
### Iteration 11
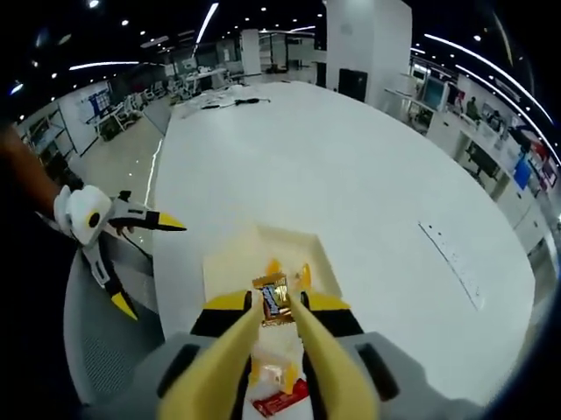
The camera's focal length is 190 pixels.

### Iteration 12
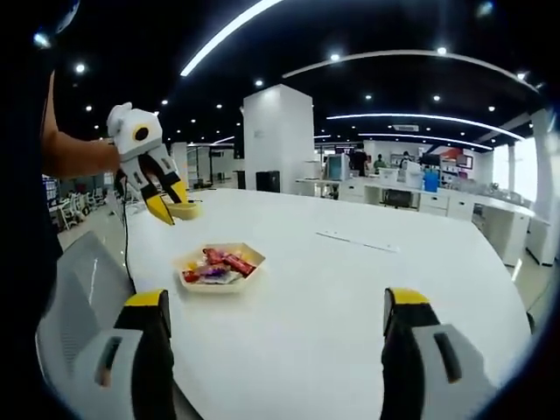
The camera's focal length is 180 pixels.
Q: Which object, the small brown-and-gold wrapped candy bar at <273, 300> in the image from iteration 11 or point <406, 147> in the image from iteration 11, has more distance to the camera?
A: Of the pair the small brown-and-gold wrapped candy bar at <273, 300> in the image from iteration 11 and point <406, 147> in the image from iteration 11, the one farther out is point <406, 147> in the image from iteration 11.
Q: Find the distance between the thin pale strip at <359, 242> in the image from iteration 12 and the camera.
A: The camera is separated from the thin pale strip at <359, 242> in the image from iteration 12 by 547mm.
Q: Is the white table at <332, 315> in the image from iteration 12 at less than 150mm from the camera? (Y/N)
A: N
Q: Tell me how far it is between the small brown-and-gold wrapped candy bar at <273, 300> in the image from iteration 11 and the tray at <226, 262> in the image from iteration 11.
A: The small brown-and-gold wrapped candy bar at <273, 300> in the image from iteration 11 and the tray at <226, 262> in the image from iteration 11 are 203mm apart.
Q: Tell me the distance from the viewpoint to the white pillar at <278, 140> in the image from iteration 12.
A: The photo places the white pillar at <278, 140> in the image from iteration 12 at a depth of 3051mm.
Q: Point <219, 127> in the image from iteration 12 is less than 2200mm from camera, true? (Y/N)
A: N
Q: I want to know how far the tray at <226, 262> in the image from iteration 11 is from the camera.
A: The photo places the tray at <226, 262> in the image from iteration 11 at a depth of 305mm.
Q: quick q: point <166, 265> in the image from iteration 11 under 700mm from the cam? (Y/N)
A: Y
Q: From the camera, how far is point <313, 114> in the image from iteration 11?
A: The z-distance from the camera to point <313, 114> in the image from iteration 11 is 774mm.
